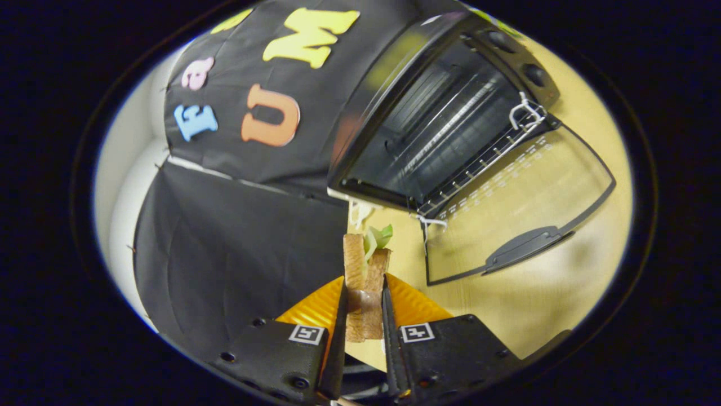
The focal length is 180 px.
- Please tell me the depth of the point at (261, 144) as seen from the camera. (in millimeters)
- 788 millimeters, roughly.
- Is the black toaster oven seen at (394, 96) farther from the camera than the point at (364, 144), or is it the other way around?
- It would be the point at (364, 144).
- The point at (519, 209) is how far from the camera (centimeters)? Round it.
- Looks like 17 centimeters.
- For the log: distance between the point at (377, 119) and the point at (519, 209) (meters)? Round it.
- Looks like 0.21 meters.
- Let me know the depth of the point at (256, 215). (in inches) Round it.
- About 35 inches from the camera.
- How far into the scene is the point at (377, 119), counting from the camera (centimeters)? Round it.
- 16 centimeters or so.
